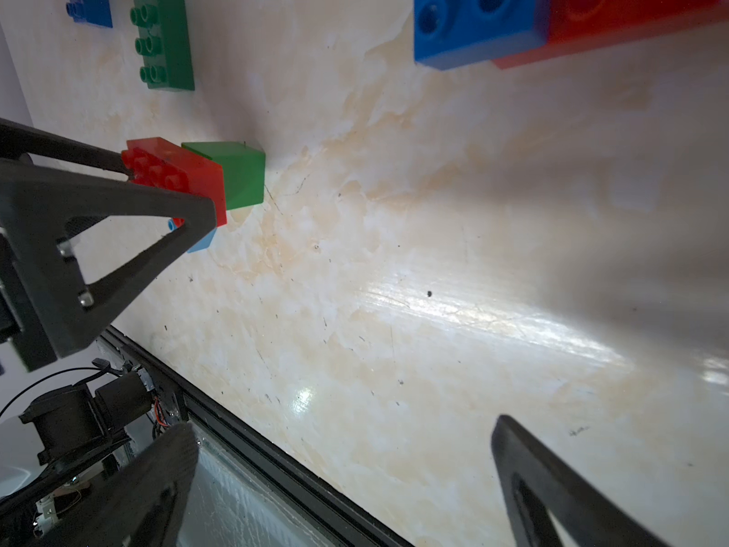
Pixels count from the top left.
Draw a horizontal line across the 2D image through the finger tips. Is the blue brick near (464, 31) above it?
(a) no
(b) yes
b
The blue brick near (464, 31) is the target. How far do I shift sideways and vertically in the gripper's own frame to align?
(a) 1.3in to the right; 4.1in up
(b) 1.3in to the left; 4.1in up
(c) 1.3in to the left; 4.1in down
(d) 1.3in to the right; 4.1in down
a
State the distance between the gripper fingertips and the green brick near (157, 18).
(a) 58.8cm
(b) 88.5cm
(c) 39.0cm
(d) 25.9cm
d
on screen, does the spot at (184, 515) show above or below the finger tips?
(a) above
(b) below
b
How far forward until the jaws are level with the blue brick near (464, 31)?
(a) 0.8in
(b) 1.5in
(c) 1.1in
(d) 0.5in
b
